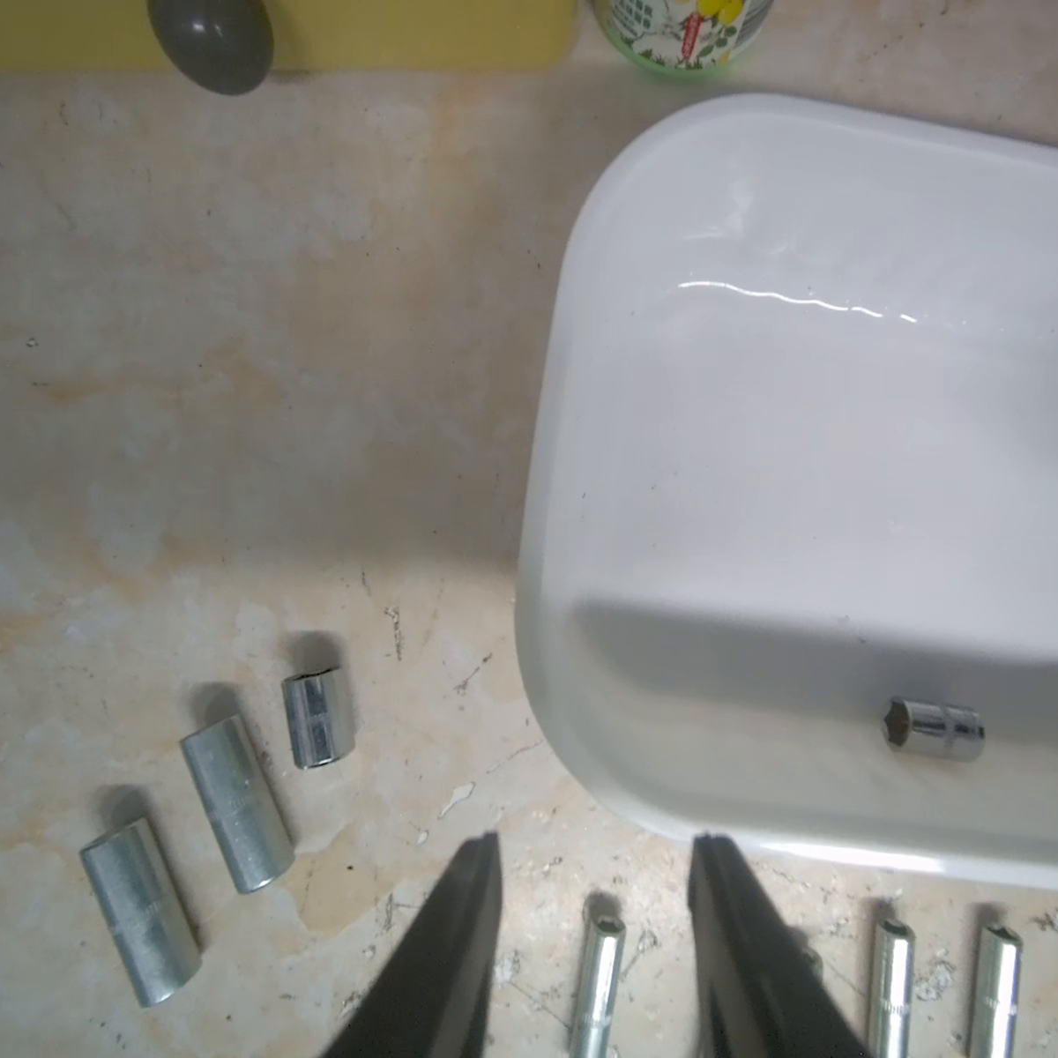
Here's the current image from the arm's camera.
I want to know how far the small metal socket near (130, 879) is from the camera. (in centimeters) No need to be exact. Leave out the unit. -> 17
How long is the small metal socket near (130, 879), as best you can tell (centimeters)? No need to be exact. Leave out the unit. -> 5
